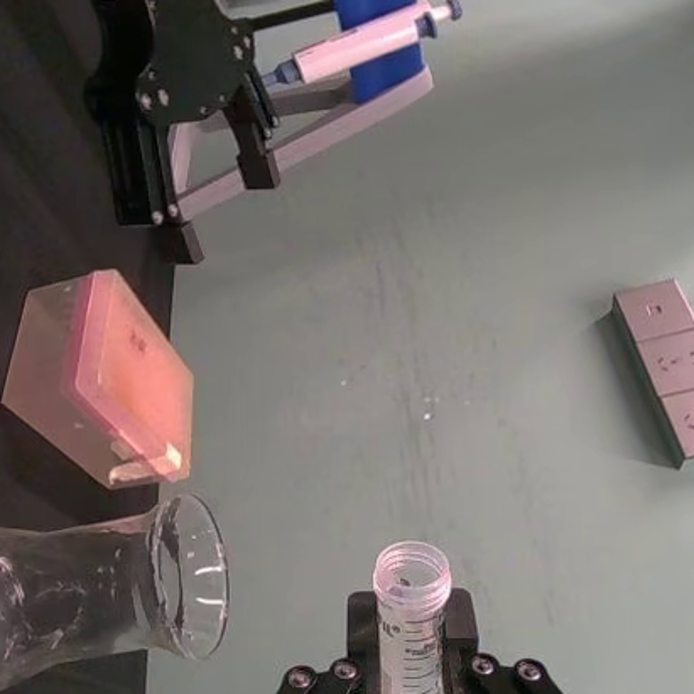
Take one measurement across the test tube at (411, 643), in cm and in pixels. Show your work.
Real size ≈ 1.4 cm
Opposite edges: (379, 643), (441, 643)
Size in the image = 441 - 379 = 62 px
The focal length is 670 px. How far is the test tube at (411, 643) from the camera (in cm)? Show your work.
Distance = focal length · real size / size in the image = 670 · 1.4 / 62 = 15.1 cm
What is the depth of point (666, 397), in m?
0.797
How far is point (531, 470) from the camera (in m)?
0.816
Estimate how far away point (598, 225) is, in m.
0.993
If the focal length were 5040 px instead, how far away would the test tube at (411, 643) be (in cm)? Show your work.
Distance = focal length · real size / size in the image = 5040 · 1.4 / 62 = 113.8 cm
